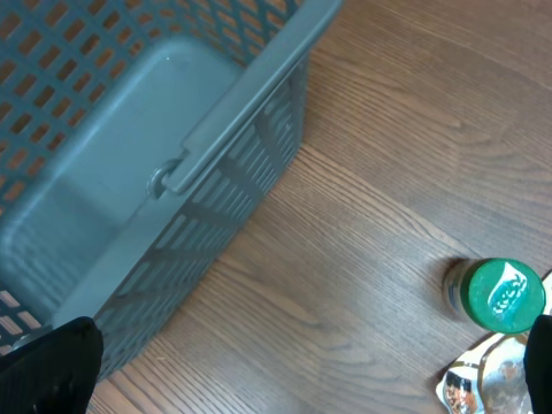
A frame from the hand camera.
the spot at pixel <158, 294> depth estimate (cm)	31.6
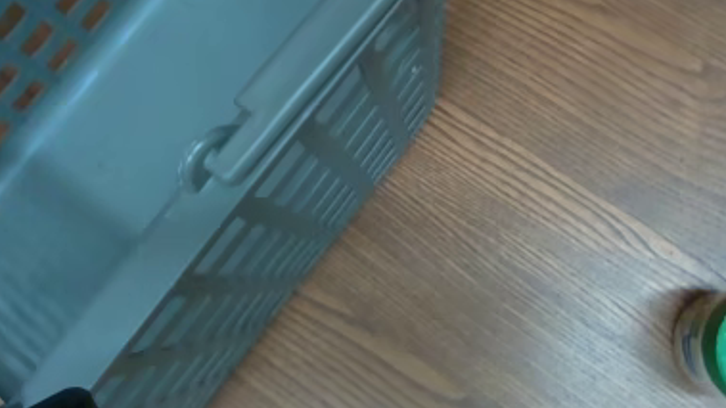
the spot at pixel <407, 66> depth estimate (cm)	30.2
